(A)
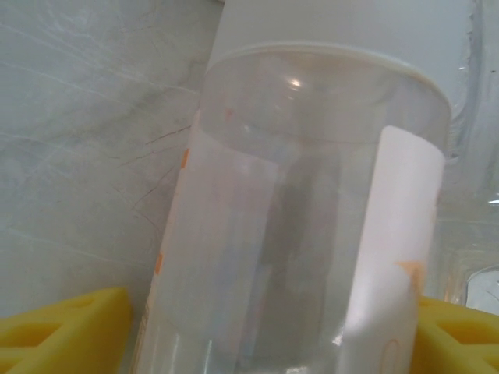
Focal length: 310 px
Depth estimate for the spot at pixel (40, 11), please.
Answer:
9.4 cm
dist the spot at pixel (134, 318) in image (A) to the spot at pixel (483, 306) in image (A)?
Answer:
12.8 cm
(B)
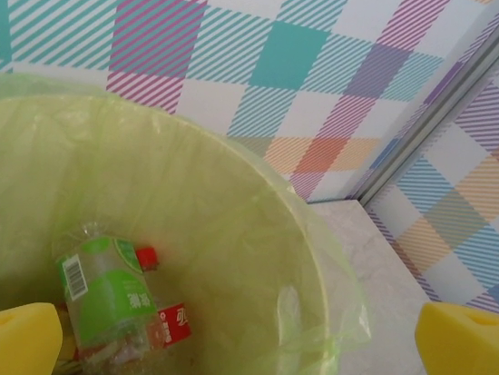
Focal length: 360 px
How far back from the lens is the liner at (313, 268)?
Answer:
22.7 cm
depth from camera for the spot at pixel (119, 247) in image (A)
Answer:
9.6 cm
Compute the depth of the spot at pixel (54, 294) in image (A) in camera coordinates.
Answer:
9.2 cm
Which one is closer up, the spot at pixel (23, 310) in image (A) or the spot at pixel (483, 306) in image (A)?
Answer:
the spot at pixel (23, 310) in image (A)
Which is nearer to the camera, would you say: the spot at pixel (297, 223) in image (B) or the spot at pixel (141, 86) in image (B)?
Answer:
the spot at pixel (297, 223) in image (B)
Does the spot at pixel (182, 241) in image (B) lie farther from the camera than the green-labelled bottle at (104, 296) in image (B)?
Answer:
yep
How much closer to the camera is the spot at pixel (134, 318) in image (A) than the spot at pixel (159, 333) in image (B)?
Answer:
21.2 cm
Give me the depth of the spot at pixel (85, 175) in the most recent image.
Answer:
29.6 cm
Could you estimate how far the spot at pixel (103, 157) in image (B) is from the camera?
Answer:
29.1 cm
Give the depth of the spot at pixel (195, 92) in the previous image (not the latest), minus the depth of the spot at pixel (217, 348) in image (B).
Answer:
-22.5 cm
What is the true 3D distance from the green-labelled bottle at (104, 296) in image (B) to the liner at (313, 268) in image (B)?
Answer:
16.6 cm
